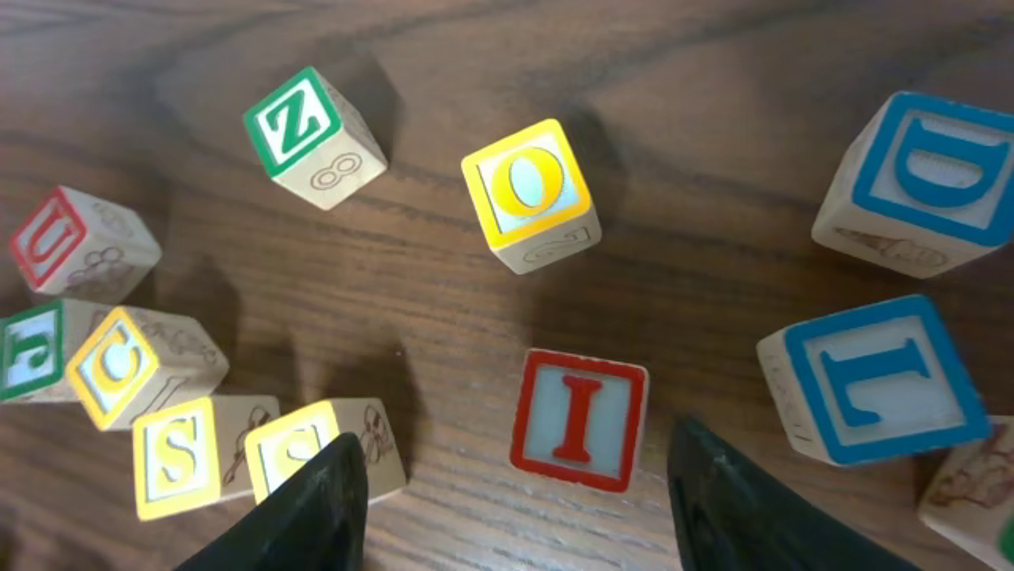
> Before I do anything, I need to know how wide the red-faced cube at 579,421 is. (in inches)
Roughly 1.1 inches
> How far off is the yellow cube at 192,475 from whoever took this picture in inches?
Roughly 5.8 inches
